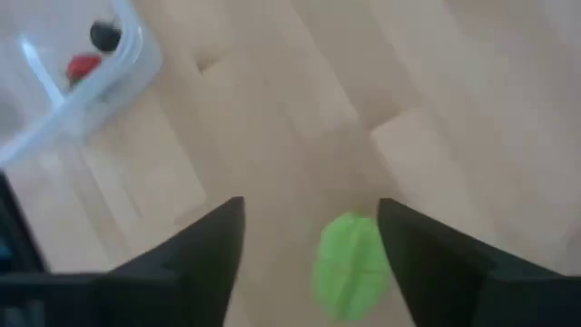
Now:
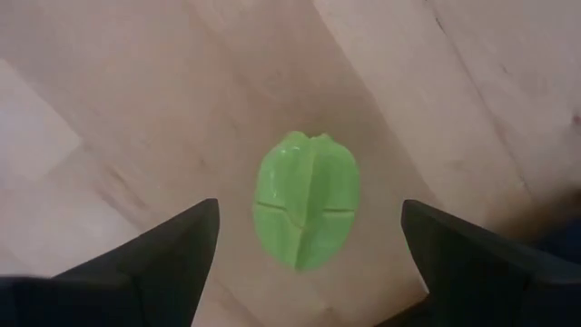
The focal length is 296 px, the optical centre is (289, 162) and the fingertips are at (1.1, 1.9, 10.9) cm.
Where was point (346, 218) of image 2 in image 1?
[378, 280]
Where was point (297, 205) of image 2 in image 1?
[344, 262]
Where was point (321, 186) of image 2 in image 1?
[362, 252]
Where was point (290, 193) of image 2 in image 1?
[340, 254]
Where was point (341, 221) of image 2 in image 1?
[375, 281]
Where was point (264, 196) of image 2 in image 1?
[323, 254]
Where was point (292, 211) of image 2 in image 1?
[341, 266]
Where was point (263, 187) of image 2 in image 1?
[323, 247]
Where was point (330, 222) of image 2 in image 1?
[367, 281]
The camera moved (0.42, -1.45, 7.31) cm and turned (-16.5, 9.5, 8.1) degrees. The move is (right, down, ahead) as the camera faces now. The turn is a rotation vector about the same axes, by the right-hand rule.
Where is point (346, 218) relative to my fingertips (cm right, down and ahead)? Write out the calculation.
Same point in image 1: (378, 280)
Lens distortion: small
Without the rotation = (378, 280) rotated by (16.5, -9.5, -8.1) degrees = (331, 178)
Parallax in y = 178 − 218 = -40 px
Pixels from centre = 178 − 162 = 16 px
Depth = (focal length × move down − pixels from centre × move ahead) ÷ parallax = (296 × (-1.45) − 16 × 7.31) ÷ (-40) = (-429.2 − 116.96) ÷ (-40) = -546.16 ÷ (-40) = 13.7 cm
Right of the camera = (x − centre x) × depth ÷ focal length = (346 − 289) × 13.7 ÷ 296 = 2.6 cm
Down from the camera = (y − centre y) × depth ÷ focal length = (218 − 162) × 13.7 ÷ 296 = 2.6 cm
Offset = (right, down, depth) − fingertips = (2.6, 2.6, 13.7) − (1.1, 1.9, 10.9) = (1.5, 0.7, 2.8) cm
Between the fingers? no
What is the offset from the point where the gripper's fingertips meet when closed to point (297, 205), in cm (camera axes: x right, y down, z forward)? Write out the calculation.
Same point in image 1: (344, 262)
Lens distortion: small
Without the rotation = (344, 262) rotated by (16.5, -9.5, -8.1) degrees = (299, 168)
Parallax in y = 168 − 205 = -37 px
Pixels from centre = 168 − 162 = 6 px
Depth = (focal length × move down − pixels from centre × move ahead) ÷ parallax = (296 × (-1.45) − 6 × 7.31) ÷ (-37) = (-429.2 − 43.86) ÷ (-37) = -473.06 ÷ (-37) = 12.8 cm
Right of the camera = (x − centre x) × depth ÷ focal length = (297 − 289) × 12.8 ÷ 296 = 0.3 cm
Down from the camera = (y − centre y) × depth ÷ focal length = (205 − 162) × 12.8 ÷ 296 = 1.9 cm
Offset = (right, down, depth) − fingertips = (0.3, 1.9, 12.8) − (1.1, 1.9, 10.9) = (-0.8, 0.0, 1.9) cm
Between the fingers? no
